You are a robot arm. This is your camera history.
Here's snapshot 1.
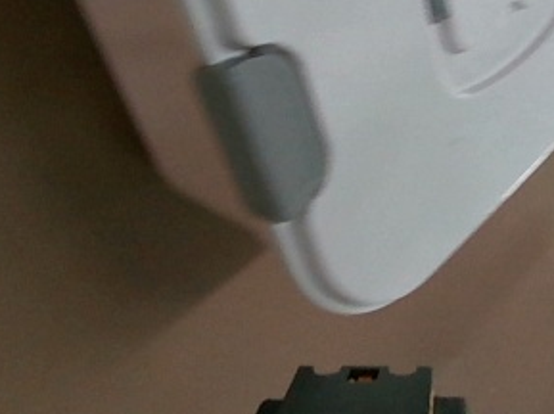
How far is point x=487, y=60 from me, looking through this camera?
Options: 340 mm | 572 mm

340 mm

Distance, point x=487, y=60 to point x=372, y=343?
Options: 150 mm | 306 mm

306 mm

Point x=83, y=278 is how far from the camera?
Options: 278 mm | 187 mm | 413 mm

413 mm

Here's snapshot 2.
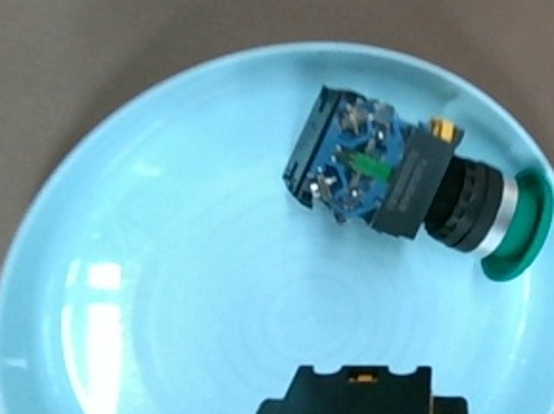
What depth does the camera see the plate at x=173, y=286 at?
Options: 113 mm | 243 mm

243 mm

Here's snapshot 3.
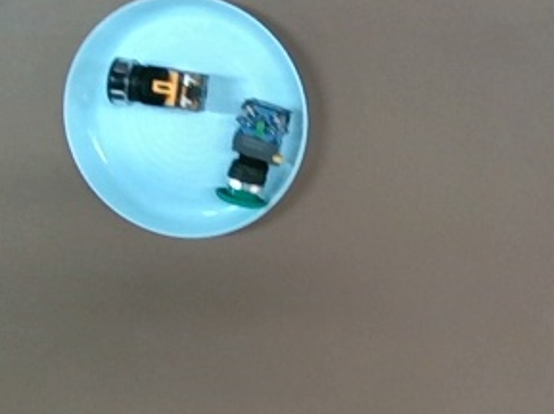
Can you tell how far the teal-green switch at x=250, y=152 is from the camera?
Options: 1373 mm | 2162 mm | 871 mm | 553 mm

553 mm

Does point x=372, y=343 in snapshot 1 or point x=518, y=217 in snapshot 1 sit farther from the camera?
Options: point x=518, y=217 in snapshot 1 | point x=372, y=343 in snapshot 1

point x=518, y=217 in snapshot 1

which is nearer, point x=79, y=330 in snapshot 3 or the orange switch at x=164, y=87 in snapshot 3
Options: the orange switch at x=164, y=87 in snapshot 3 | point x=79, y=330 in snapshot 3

the orange switch at x=164, y=87 in snapshot 3

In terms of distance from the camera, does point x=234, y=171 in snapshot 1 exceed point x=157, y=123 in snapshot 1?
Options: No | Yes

No

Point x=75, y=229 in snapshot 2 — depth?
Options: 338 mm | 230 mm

230 mm

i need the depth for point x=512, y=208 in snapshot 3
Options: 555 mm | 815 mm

555 mm

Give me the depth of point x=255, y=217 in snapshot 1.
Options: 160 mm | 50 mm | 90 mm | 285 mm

285 mm

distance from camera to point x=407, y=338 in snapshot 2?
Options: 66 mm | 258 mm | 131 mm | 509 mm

258 mm

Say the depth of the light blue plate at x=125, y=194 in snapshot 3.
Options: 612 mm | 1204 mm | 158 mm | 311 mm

612 mm

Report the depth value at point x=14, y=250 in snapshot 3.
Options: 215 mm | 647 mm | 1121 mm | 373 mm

647 mm

